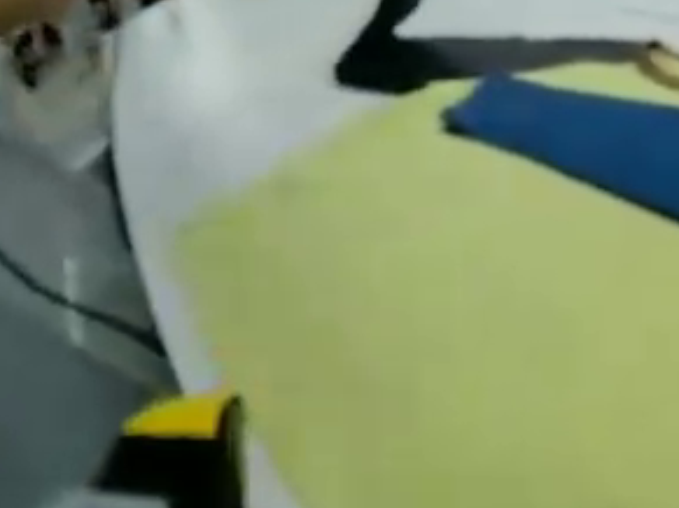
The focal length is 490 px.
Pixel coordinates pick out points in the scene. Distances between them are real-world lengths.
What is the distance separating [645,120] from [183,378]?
347 mm

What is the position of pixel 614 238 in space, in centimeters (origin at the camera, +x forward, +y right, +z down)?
(23.2, 14.5, -0.5)

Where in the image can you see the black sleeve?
(388,33)

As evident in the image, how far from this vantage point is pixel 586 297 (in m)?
0.215

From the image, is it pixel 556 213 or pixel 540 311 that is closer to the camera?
pixel 540 311

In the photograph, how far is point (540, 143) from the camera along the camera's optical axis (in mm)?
305

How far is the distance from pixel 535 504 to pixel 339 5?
745mm

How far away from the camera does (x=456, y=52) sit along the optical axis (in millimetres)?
457

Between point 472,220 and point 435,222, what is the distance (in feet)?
0.074

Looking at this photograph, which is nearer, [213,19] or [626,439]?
[626,439]

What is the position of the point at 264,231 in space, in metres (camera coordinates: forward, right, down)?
(0.338, -0.052, -0.014)

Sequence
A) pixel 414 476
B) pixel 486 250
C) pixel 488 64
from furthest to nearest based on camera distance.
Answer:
1. pixel 488 64
2. pixel 486 250
3. pixel 414 476

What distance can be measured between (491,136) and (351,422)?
22.2 cm

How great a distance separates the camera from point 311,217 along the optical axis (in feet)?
1.088

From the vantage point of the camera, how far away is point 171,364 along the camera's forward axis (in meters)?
0.282

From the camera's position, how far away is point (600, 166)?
270mm

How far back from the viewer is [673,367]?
0.564 ft

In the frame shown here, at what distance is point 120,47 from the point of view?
1073 mm
